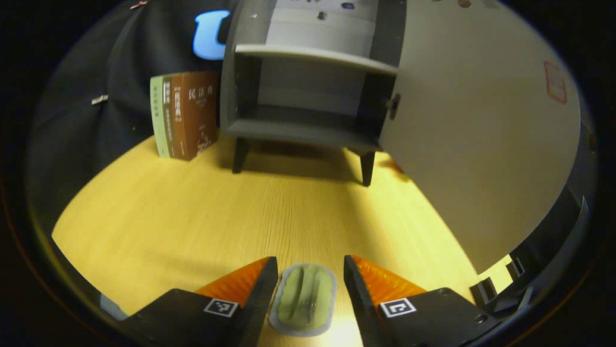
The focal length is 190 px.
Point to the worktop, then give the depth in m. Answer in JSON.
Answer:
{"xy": [180, 215], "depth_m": 0.289}

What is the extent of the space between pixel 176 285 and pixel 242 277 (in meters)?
0.189

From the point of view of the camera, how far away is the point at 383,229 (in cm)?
35.3

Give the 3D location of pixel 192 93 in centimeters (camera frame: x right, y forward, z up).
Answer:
(-29.0, 37.2, 22.7)

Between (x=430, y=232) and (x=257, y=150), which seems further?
(x=257, y=150)

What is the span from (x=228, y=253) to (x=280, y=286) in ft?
0.323

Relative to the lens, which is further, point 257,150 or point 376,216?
point 257,150

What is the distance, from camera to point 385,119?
0.375 meters

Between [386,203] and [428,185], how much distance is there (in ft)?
0.697

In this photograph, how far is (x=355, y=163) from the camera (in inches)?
23.18

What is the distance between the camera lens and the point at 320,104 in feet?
1.965

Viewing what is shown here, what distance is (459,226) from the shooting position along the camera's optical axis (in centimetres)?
15.7

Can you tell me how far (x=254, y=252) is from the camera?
0.263m

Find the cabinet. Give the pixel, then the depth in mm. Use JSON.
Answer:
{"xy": [311, 72], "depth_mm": 536}

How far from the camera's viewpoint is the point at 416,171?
260mm

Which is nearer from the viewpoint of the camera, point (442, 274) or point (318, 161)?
point (442, 274)

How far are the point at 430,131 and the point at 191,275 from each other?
1.370ft

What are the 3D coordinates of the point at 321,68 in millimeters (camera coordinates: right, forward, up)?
(43, 527, 383)

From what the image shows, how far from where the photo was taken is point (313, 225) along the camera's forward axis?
33.7cm

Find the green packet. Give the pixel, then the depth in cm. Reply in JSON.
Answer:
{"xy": [303, 304], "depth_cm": 18.6}
